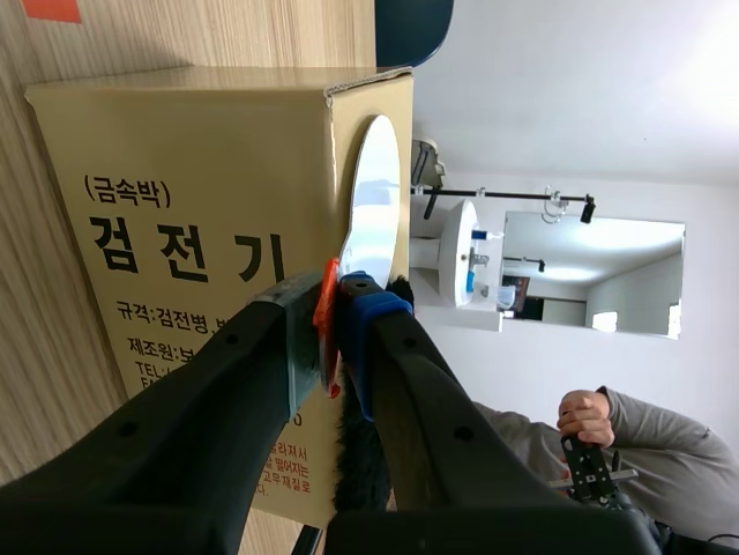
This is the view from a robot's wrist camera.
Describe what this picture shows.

A gripper with dark jaws is in front of a tan cardboard box with Korean writing on a wooden surface, with a sink, a mirror and a person's hand holding a black device in the background.

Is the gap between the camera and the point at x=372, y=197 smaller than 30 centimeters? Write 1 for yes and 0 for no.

1

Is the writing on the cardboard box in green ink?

No, it's black and red.

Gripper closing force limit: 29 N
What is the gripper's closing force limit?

29 N

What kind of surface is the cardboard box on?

A light wood-grain surface

